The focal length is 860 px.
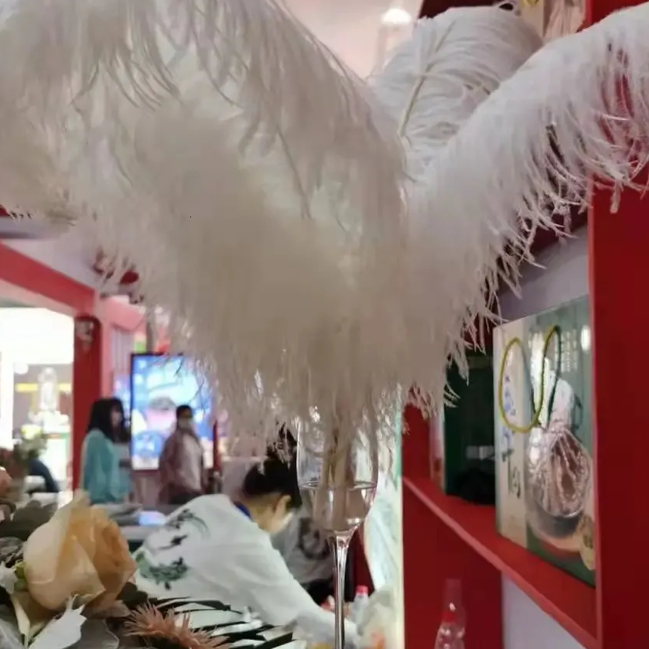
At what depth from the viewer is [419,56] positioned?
0.78 meters

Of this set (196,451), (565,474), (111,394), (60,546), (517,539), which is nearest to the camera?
(60,546)

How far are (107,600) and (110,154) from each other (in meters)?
0.32

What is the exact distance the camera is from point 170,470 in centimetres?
507

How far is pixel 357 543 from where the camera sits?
11.7 ft

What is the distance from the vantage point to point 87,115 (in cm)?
52

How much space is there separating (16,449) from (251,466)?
2433 millimetres

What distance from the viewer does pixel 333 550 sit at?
710 mm

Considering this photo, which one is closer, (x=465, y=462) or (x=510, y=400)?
(x=510, y=400)

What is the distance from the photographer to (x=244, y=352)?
0.59m

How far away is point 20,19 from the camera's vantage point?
462 mm

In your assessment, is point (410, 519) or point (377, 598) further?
point (377, 598)

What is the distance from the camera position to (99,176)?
0.57 m

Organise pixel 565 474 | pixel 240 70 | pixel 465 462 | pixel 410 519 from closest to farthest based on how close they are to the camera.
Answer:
pixel 240 70 → pixel 565 474 → pixel 465 462 → pixel 410 519

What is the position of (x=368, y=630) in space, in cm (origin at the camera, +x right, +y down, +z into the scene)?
(10, 72, 202)

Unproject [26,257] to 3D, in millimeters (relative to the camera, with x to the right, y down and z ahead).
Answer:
(-1840, -411, 5304)

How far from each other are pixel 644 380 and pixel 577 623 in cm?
19

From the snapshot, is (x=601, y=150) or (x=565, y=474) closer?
(x=601, y=150)

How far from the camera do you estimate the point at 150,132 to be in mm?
538

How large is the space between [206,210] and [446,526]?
124 cm

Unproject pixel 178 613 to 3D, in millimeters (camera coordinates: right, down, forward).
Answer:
(-124, 244, 730)

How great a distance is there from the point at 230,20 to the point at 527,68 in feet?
0.75

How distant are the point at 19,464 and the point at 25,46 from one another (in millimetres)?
1124
